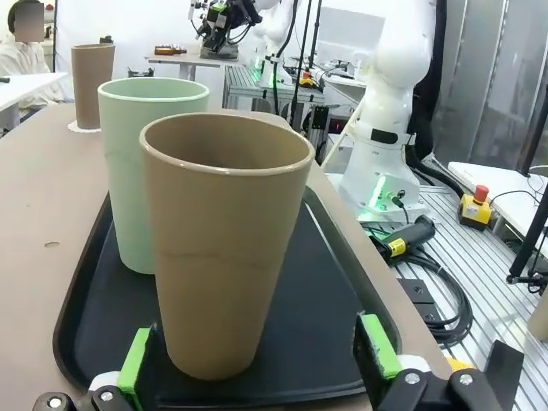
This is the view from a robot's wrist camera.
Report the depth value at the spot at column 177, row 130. 0.195 m
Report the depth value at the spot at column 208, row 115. 0.204 m
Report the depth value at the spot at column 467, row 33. 2.552 m
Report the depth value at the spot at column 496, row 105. 2.489 m
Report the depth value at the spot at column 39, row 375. 0.191 m
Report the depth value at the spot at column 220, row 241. 0.153 m
